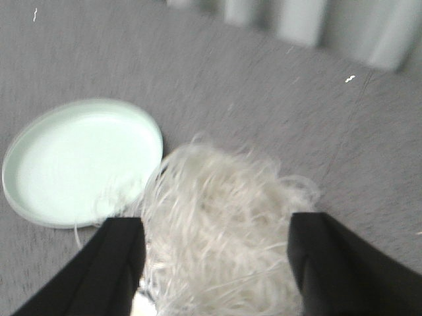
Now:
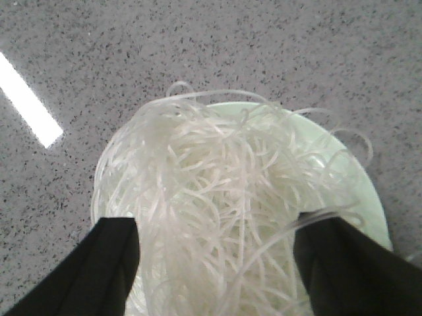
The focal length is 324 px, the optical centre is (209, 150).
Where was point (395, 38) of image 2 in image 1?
[165, 69]
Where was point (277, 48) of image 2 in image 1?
[107, 79]
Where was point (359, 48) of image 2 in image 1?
[148, 75]
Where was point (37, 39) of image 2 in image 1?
out of view
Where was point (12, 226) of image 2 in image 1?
out of view
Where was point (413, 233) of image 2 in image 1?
[175, 143]
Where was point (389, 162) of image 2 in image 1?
[164, 118]
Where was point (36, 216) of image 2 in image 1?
out of view
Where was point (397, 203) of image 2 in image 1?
[168, 133]
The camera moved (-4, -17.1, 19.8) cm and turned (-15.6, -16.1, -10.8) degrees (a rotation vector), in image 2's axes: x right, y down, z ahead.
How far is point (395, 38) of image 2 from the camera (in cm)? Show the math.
Match in image 1: (165, 69)
Lens distortion: small
Without the rotation = (165, 69) rotated by (15.6, 16.1, 10.8) degrees = (284, -34)
Disparity in x = 284 − 395 = -111 px
Pixels from centre = 284 − 209 = 75 px
Depth = (focal length × move right − pixels from centre × move ahead) / disparity = (324 × (-4) − 75 × 19.8) / (-111) = (-1296 − 1485) / (-111) = -2781 / (-111) = 25.1 cm
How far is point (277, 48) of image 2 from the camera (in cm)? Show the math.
Match in image 1: (107, 79)
Lens distortion: small
Without the rotation = (107, 79) rotated by (15.6, 16.1, 10.8) degrees = (220, -28)
Disparity in y = -28 − 48 = -76 px
Pixels from centre = -28 − 150 = -178 px
Depth = (focal length × move down − pixels from centre × move ahead) / disparity = (324 × (-17.1) − (-178) × 19.8) / (-76) = (-5540.4 − (-3524.4)) / (-76) = -2016 / (-76) = 26.5 cm
